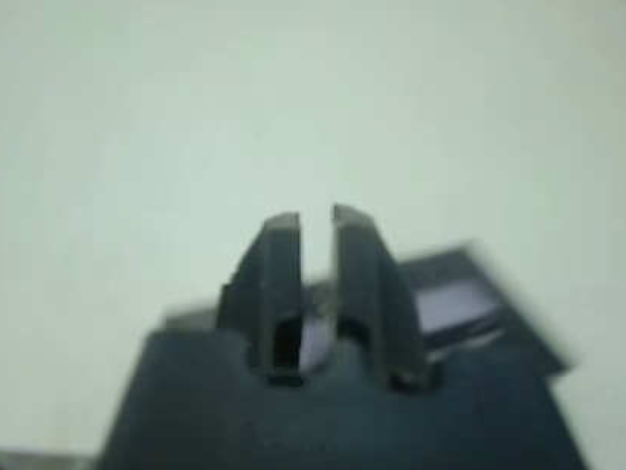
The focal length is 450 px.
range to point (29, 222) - 0.18 meters
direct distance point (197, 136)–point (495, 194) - 0.16 meters
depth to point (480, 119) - 0.30 meters
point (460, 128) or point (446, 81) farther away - point (446, 81)
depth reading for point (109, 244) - 0.17 meters
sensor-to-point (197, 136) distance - 0.24 meters
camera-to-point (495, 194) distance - 0.24 meters
